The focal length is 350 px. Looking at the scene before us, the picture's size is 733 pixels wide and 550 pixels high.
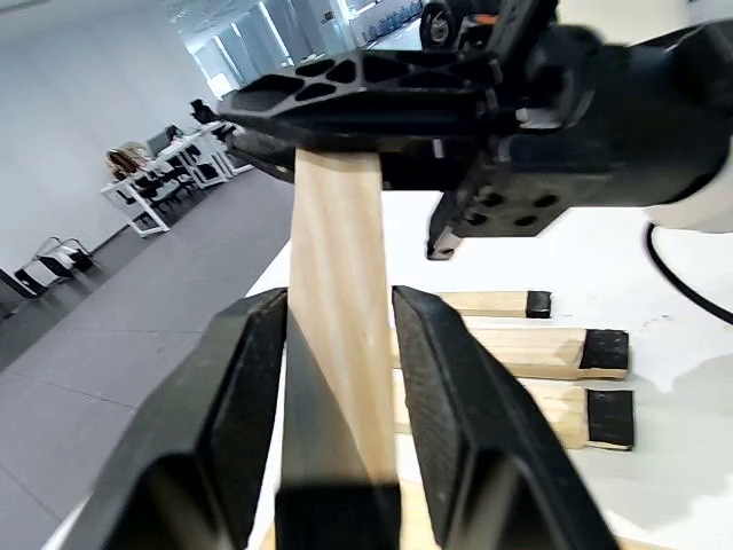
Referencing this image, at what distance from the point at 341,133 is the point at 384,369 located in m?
0.072

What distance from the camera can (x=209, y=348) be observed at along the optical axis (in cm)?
6.6

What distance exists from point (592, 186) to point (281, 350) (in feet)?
0.363

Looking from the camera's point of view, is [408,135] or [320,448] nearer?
[320,448]

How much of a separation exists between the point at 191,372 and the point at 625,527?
0.834ft

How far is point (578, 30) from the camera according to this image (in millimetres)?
111

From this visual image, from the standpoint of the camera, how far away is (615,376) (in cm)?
26.3

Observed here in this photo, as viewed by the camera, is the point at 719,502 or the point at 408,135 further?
the point at 719,502

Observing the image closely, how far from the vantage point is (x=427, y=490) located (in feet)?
0.215

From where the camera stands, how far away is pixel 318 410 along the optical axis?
0.082m

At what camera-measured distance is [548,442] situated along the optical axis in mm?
54

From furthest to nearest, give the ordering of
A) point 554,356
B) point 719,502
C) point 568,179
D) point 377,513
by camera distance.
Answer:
1. point 554,356
2. point 719,502
3. point 568,179
4. point 377,513

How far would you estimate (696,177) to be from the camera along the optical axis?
0.429ft

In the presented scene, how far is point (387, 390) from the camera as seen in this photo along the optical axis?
0.084 meters

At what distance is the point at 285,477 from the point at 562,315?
30.9 cm

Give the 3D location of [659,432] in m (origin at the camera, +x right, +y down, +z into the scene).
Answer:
(0.185, 0.089, 0.219)

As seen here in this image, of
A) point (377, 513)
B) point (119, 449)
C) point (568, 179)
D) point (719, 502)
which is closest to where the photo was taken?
point (119, 449)

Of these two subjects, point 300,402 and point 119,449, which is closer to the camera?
point 119,449

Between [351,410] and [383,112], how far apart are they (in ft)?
0.288

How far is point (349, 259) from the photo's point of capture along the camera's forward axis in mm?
98

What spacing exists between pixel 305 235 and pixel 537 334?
0.898ft

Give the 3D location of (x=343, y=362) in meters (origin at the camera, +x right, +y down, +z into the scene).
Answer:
(-0.006, 0.018, 0.087)

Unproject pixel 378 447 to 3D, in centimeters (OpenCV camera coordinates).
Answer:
(0.3, 3.5, 7.9)
